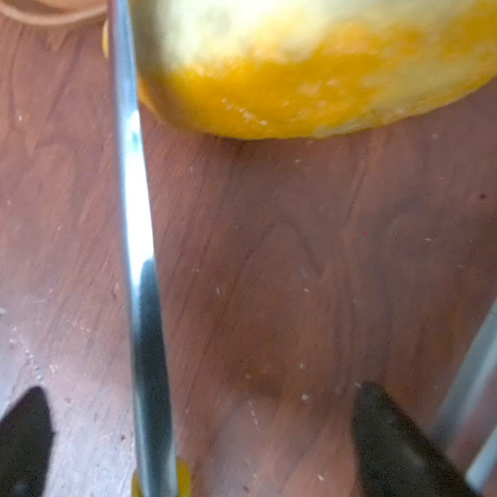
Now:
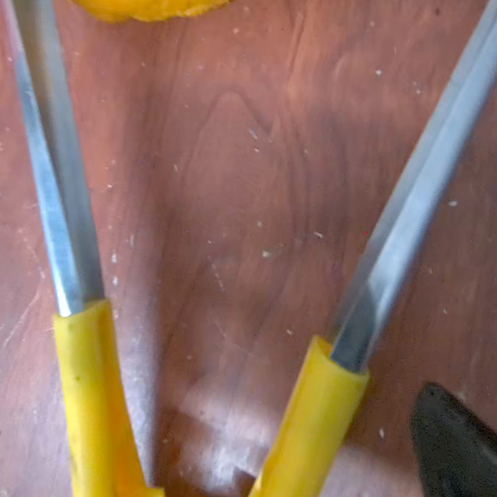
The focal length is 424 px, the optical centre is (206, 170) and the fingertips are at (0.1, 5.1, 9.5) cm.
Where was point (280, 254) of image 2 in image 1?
[319, 399]
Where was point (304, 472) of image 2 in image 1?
out of view
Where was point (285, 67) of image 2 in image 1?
[343, 211]
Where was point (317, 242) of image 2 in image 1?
[356, 392]
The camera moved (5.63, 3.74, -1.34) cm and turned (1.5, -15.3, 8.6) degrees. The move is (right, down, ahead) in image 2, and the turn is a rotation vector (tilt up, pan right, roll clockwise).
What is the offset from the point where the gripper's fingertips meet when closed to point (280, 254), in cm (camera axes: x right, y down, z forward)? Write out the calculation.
Match in image 1: (319, 399)
Lens distortion: small
Without the rotation = (319, 399) rotated by (-1.5, 15.3, -8.6) degrees = (497, 413)
Shift in x = 497 - 280 = 217 px
Pixels from centre = 497 - 206 = 291 px
Depth = (focal length · move right - pixels from centre · move ahead) / shift = (424 · 5.63 - 291 · (-1.34)) / 217 = (2387.12 - (-389.94)) / 217 = 2777.06 / 217 = 12.8 cm
Right of the camera ≈ 2.2 cm
Down from the camera ≈ 2.3 cm
Offset = (right, down, depth) - fingertips = (2.2, 2.3, 12.8) - (0.1, 5.1, 9.5) = (2.1, -2.8, 3.3) cm
Between the fingers? no
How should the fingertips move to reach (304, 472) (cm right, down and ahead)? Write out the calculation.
Match in image 1: out of view, so can't triangulate
Depth by eye ≈ 9.4 cm
Right of the camera ≈ 2.2 cm
Down from the camera ≈ 6.2 cm
Offset = (right, down, depth) - fingertips = (2.2, 6.2, 9.4) - (0.1, 5.1, 9.5) = (2.1, 1.1, -0.1) cm
Between the fingers? maybe
